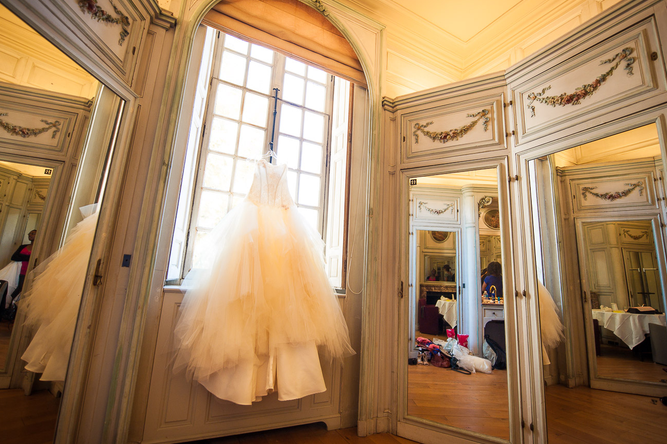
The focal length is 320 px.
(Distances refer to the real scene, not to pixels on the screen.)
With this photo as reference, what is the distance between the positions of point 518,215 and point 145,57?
2497 millimetres

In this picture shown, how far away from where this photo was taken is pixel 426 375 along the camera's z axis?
7.37ft

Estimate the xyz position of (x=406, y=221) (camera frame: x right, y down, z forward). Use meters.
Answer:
(0.56, -0.01, 2.41)

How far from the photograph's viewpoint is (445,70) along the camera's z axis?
3239 millimetres

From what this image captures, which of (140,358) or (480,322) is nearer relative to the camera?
(140,358)

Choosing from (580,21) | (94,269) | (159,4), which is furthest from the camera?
(580,21)

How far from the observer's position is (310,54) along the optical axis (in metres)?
2.44

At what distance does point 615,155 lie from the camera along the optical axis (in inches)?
67.6

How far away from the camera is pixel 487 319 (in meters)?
2.09

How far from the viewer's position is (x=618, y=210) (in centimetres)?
172

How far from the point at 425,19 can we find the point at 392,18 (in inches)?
12.3

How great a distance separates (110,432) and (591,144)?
9.72ft

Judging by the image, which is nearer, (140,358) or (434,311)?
(140,358)

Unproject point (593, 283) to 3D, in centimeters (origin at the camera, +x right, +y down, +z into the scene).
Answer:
(143, 34, 175)

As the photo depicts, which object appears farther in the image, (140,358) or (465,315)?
(465,315)

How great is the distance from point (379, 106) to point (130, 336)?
2312 mm

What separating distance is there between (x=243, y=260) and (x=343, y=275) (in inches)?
37.8

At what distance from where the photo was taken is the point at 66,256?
4.45 ft

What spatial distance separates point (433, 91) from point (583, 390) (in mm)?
2144

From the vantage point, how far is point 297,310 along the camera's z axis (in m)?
1.80

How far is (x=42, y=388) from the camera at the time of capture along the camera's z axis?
4.25 feet

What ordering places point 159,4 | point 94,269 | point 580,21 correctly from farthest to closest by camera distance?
1. point 580,21
2. point 159,4
3. point 94,269

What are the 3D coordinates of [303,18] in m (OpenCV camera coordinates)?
(-0.24, -1.58, 2.43)
